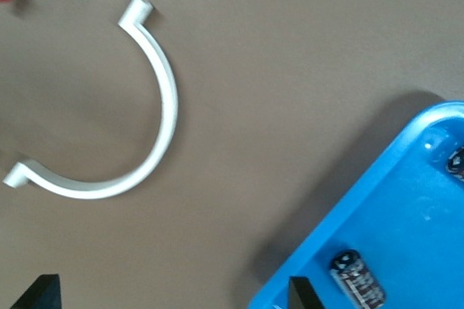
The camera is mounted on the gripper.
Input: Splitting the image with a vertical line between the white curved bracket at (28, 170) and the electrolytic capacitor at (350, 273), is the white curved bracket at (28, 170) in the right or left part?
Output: Left.
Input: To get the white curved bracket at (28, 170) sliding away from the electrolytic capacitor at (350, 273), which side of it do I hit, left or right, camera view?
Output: Right.
